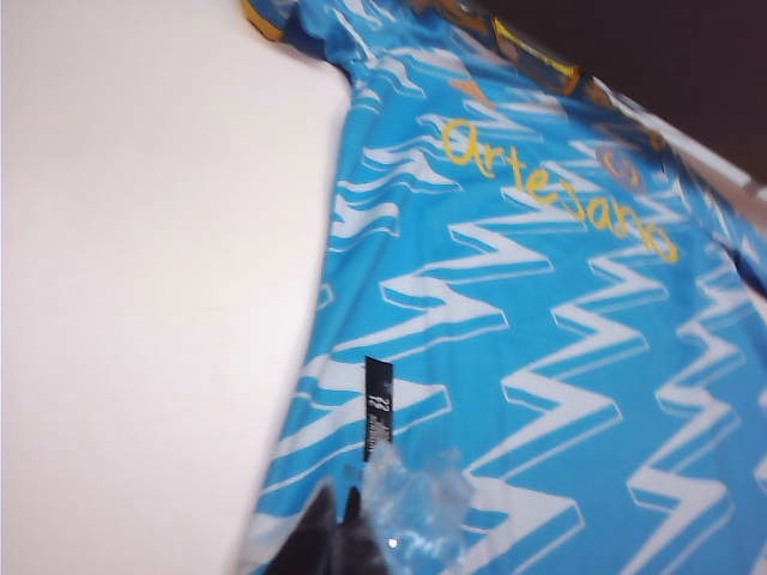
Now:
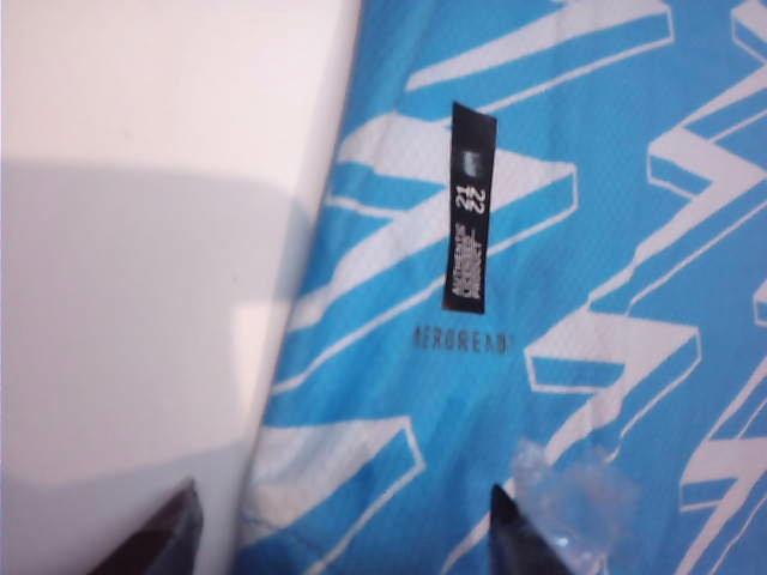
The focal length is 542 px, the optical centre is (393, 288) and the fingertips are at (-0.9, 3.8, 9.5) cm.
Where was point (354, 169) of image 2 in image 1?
[307, 380]
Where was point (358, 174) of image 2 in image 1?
[310, 382]
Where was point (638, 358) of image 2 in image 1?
[523, 515]
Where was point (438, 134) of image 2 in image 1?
[356, 370]
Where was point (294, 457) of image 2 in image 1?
[271, 530]
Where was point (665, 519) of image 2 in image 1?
out of view
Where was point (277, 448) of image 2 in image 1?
[261, 524]
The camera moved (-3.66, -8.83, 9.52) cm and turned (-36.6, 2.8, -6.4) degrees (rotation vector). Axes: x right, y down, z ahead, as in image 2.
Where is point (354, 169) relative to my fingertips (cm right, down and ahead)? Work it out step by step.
In image 1: (307, 380)
Lens distortion: small
With the camera's turn undone = (307, 380) rotated by (36.6, -2.8, 6.4) degrees = (278, -2)
Shift in y = -2 - 169 = -171 px
Pixels from centre = -2 - 288 = -290 px
Depth = (focal length · move down - pixels from centre · move ahead) / shift = (542 · (-8.83) - (-290) · 9.52) / (-171) = (-4785.86 - (-2760.8)) / (-171) = -2025.06 / (-171) = 11.8 cm
Right of the camera = (x - centre x) · depth / focal length = (354 - 393) · 11.8 / 542 = -0.8 cm
Down from the camera = (y - centre y) · depth / focal length = (169 - 288) · 11.8 / 542 = -2.6 cm
From the fingertips = (right, down, depth) - fingertips = (-0.8, -2.6, 11.8) - (-0.9, 3.8, 9.5) = (0.1, -6.4, 2.3) cm
Is that point where the fingertips would close? no
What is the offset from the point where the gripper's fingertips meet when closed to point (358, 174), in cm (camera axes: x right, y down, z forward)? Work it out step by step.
In image 1: (310, 382)
Lens distortion: small
With the camera's turn undone = (310, 382) rotated by (36.6, -2.8, 6.4) degrees = (281, 1)
Shift in y = 1 - 174 = -173 px
Pixels from centre = 1 - 288 = -287 px
Depth = (focal length · move down - pixels from centre · move ahead) / shift = (542 · (-8.83) - (-287) · 9.52) / (-173) = (-4785.86 - (-2732.24)) / (-173) = -2053.62 / (-173) = 11.9 cm
Right of the camera = (x - centre x) · depth / focal length = (358 - 393) · 11.9 / 542 = -0.8 cm
Down from the camera = (y - centre y) · depth / focal length = (174 - 288) · 11.9 / 542 = -2.5 cm
From the fingertips = (right, down, depth) - fingertips = (-0.8, -2.5, 11.9) - (-0.9, 3.8, 9.5) = (0.1, -6.3, 2.4) cm
Is that point where the fingertips would close? no
